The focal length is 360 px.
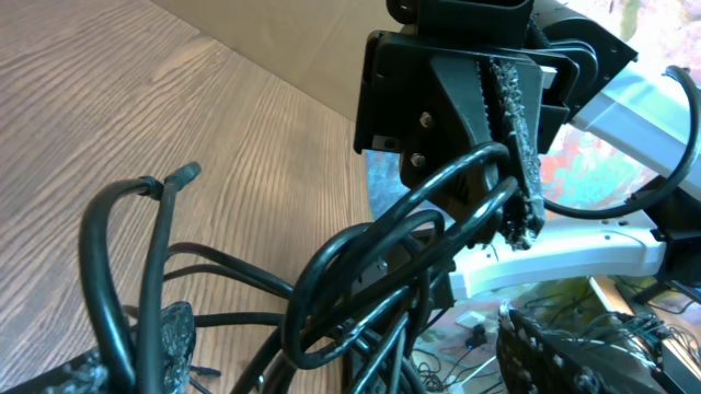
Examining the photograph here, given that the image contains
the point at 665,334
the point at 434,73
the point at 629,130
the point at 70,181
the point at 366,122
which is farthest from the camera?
the point at 665,334

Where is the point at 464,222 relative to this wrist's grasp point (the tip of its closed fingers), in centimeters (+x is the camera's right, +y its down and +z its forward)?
(3.4, -2.6, 0.8)

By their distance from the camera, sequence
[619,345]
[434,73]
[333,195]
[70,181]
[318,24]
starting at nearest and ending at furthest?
[434,73], [70,181], [333,195], [318,24], [619,345]

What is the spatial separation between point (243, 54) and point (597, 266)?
75.5 cm

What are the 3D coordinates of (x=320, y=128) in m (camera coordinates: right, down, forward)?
(-0.068, -0.150, 0.776)

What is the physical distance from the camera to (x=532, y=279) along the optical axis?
14.48 inches

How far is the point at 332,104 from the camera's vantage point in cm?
86.3

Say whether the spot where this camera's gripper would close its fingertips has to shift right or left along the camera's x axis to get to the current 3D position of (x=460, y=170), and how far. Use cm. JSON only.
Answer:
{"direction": "right", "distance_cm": 3.6}

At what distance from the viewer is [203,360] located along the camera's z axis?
34.1 cm

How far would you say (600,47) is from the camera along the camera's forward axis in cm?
22.7

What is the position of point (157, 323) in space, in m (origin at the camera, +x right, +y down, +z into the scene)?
(-0.040, 0.026, 0.073)

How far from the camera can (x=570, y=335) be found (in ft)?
3.84

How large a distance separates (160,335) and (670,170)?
1.261ft

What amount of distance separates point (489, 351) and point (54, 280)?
1.66 metres

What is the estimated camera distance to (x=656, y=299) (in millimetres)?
1364

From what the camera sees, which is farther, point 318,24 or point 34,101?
point 318,24

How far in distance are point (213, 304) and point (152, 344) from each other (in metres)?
0.34

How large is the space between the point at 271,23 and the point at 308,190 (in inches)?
15.38

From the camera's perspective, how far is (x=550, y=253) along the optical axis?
35.2cm

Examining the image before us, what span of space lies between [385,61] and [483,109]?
0.05 m

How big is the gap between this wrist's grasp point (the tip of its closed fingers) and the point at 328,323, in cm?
0.8

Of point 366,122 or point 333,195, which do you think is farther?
point 333,195

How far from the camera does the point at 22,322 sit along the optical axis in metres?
0.28

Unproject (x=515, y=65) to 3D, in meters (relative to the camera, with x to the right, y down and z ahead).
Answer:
(0.069, -0.056, 0.148)

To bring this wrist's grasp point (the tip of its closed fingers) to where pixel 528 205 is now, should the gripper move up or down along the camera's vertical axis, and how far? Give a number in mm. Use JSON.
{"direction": "up", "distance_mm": 31}

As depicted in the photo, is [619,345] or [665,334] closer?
[619,345]

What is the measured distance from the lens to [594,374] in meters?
0.06
